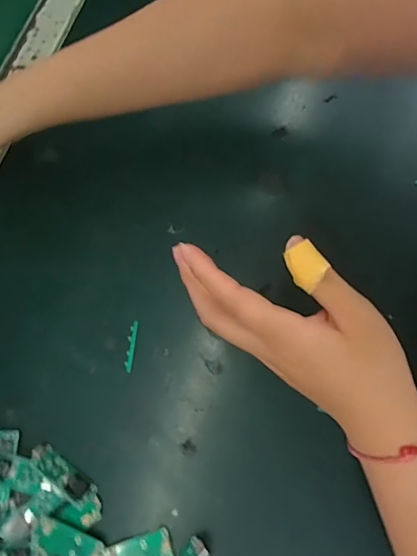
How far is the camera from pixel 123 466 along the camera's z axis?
0.315 m

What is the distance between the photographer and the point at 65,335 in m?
0.335

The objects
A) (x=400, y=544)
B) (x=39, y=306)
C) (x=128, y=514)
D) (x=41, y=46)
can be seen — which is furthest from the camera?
(x=41, y=46)

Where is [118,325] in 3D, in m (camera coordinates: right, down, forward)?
(-0.072, 0.036, 0.334)

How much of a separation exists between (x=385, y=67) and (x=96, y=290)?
10.39 inches

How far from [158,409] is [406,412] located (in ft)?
0.558

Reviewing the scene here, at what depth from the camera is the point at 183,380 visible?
0.321 metres

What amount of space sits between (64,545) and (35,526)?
0.024 meters

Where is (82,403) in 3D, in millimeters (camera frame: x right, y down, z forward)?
(-96, 93, 324)

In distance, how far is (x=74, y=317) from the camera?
0.339m

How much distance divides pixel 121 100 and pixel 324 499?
0.317m

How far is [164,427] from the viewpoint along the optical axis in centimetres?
31.7

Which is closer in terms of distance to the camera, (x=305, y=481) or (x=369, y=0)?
(x=369, y=0)

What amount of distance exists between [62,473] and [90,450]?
0.075 feet

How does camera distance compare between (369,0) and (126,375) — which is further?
(126,375)

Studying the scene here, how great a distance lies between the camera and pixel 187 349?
326 mm

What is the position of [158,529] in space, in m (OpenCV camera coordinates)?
(-0.035, 0.170, 0.303)

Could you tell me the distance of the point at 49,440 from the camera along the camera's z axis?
1.047 feet

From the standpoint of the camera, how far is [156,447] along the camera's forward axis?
31.4 cm

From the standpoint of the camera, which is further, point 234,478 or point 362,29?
point 234,478

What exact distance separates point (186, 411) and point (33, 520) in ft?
0.414

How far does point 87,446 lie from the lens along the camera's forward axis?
1.050 ft

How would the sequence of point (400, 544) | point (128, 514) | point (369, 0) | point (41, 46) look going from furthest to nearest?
point (41, 46)
point (128, 514)
point (400, 544)
point (369, 0)
